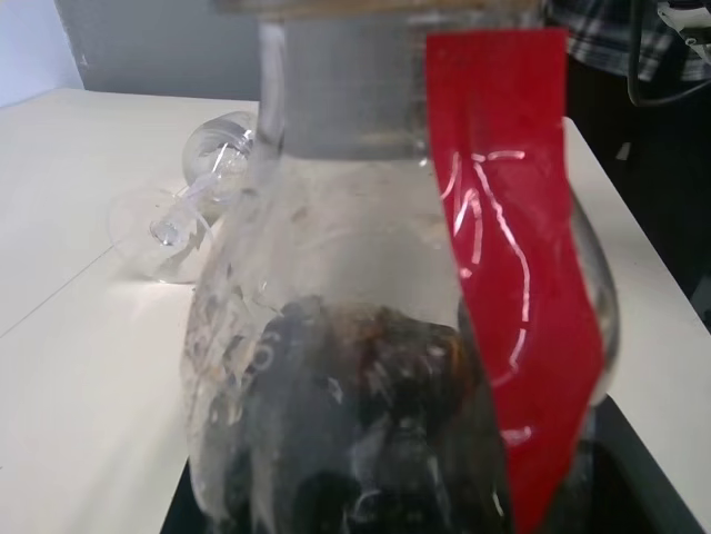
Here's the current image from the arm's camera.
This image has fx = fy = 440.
Operator: I'd like the distance from the camera to point x=66, y=414. (Unit: inches) Tell me briefly.
Robot: Estimated at 8 inches.
Operator: From where this photo was taken, how far away is point x=108, y=482 in inches? Tell me briefly.
Robot: 7 inches or so.
Operator: Point x=26, y=20 and point x=621, y=250: which of them is farther from the lens? Answer in a sentence.
Robot: Point x=26, y=20 is further away.
